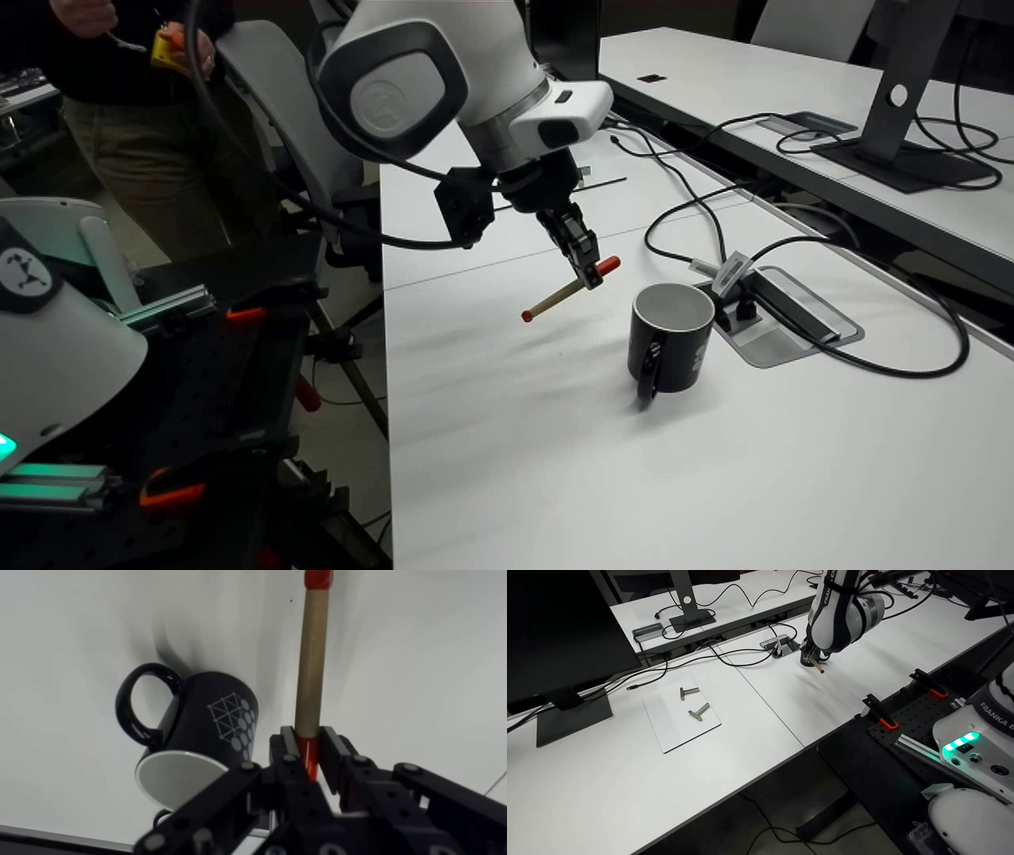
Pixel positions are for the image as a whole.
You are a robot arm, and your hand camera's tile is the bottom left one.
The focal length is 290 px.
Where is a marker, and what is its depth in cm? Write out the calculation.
Location: (311, 664)
Opposite edges: (298, 674), (322, 675)
Size in pixels = √((322 - 298)² + (675 - 674)²) = 24 px
Physical size ≈ 1.3 cm
Distance = focal length · physical size / size in pixels = 290 · 1.3 / 24 = 15.7 cm
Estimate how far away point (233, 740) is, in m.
0.212
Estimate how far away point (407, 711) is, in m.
0.262
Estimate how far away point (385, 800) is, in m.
0.094
